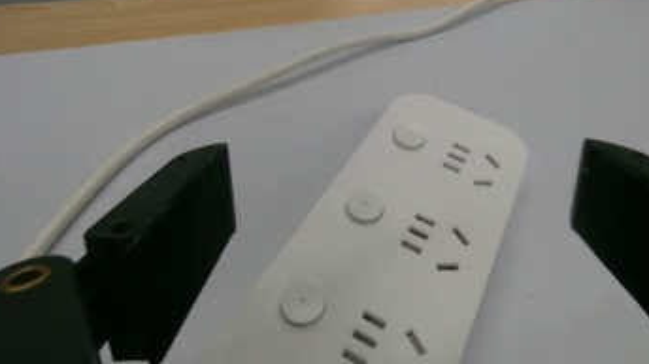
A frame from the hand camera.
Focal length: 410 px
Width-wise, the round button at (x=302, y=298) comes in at 1.4 centimeters.
